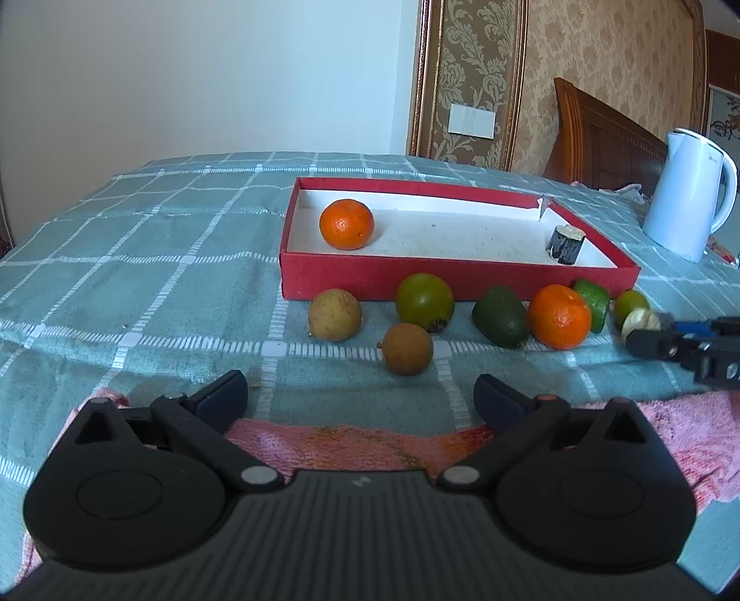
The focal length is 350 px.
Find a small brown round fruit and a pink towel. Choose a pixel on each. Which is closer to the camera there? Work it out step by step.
Small brown round fruit: pixel (407, 347), depth ≈ 16.3 cm
Pink towel: pixel (289, 449), depth ≈ 11.5 cm
Compare the depths: 11.5 < 16.3
Closer: pink towel
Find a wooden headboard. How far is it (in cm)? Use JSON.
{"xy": [600, 149], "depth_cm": 107.0}
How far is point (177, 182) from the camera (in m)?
0.45
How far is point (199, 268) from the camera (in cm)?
24.6
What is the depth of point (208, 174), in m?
0.50
